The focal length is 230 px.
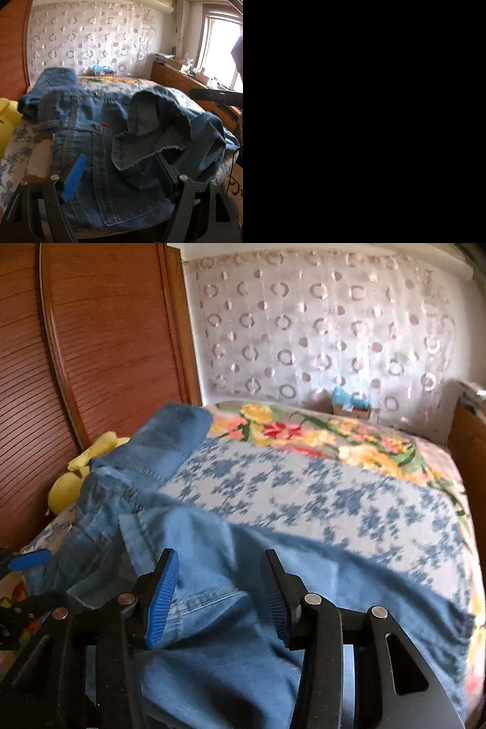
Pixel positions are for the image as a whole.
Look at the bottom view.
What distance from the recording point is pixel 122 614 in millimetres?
62

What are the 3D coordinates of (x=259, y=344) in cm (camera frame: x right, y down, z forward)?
(17.5, -123.2, 175.5)

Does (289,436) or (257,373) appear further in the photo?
(257,373)

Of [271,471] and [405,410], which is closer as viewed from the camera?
[271,471]

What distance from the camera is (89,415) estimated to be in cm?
74.5

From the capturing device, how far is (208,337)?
1.855 meters

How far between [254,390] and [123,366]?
142.3cm

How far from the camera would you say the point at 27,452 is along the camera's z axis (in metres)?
0.534

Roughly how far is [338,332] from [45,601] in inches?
83.38

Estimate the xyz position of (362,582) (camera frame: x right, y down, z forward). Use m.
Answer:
(0.162, 0.123, 0.259)

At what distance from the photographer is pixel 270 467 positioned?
47.8cm

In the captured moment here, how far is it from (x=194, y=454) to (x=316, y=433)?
758 millimetres

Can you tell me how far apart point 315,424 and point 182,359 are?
82.0cm

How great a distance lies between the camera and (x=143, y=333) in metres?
0.853

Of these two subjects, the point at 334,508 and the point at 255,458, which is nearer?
the point at 334,508

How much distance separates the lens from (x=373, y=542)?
0.321 metres

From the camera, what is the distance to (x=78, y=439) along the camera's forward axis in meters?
0.719
